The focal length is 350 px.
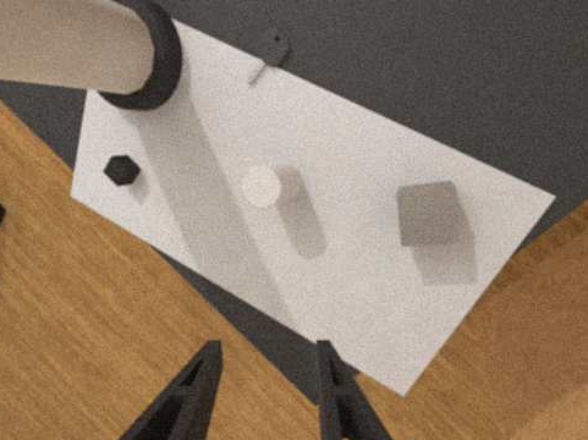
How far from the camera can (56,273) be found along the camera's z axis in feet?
4.903

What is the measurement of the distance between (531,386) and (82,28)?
0.790 meters

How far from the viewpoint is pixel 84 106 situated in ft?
1.114

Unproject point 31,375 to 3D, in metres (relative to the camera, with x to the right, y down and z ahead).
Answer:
(-1.335, 0.796, 1.742)

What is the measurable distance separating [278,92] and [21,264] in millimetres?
1789

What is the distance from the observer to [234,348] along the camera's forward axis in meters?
1.272

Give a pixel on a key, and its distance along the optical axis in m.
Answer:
(269, 51), 0.267 m

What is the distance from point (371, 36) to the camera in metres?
0.245

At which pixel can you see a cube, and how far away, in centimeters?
[428, 214], 22.3 centimeters

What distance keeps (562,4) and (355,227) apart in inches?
7.34

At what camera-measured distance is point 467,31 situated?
0.226m

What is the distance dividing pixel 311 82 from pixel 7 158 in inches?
65.17

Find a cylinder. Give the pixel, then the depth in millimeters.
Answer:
[270, 183], 243 millimeters

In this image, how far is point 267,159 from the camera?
29.0 cm

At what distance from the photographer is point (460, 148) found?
0.242 m

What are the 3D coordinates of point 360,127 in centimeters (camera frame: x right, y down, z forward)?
(5.0, -6.8, 26.1)

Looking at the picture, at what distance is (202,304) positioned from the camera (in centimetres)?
127.3
